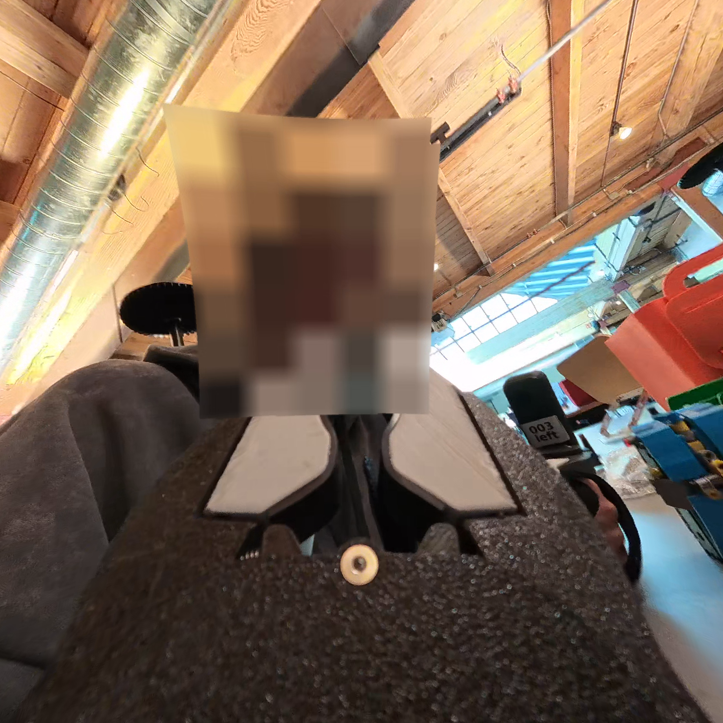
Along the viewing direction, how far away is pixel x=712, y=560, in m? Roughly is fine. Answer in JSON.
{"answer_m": 0.26}
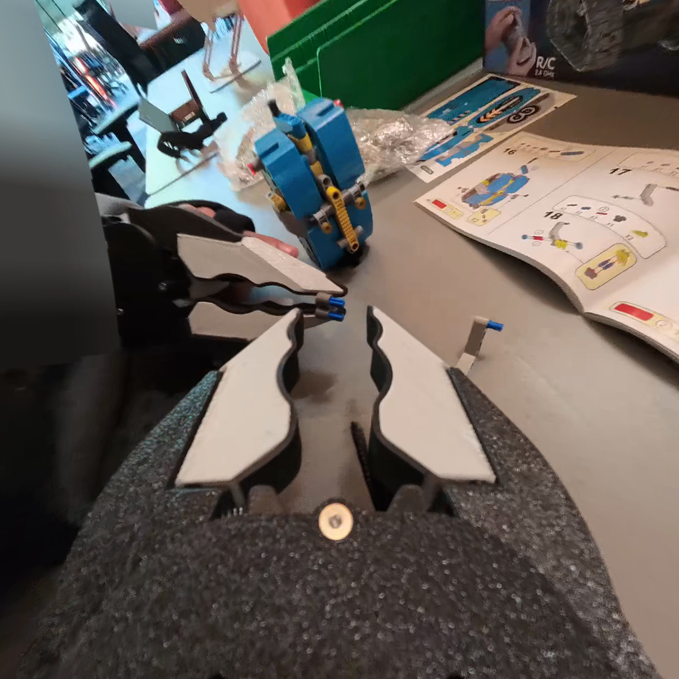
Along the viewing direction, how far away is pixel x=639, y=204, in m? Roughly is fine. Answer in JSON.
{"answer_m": 0.18}
